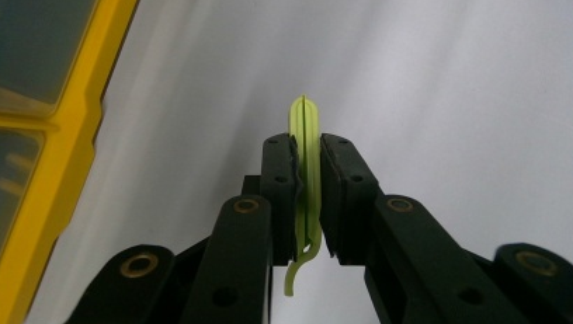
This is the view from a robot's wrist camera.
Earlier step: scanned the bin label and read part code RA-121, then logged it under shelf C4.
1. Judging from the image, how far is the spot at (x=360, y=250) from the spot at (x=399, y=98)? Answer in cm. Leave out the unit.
13.2
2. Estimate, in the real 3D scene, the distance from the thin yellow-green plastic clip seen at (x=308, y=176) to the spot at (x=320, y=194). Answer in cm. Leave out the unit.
0.7
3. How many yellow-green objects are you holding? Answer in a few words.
Just one.
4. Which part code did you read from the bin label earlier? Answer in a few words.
Part code RA-121.
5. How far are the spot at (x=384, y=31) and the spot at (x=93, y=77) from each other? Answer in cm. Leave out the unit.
16.8
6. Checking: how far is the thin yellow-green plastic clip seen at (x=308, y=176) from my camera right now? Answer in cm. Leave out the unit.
9.6
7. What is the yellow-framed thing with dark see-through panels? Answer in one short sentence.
It looks like a plastic storage case with a yellow frame and dark clear panels.
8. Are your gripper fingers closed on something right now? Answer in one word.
Yes
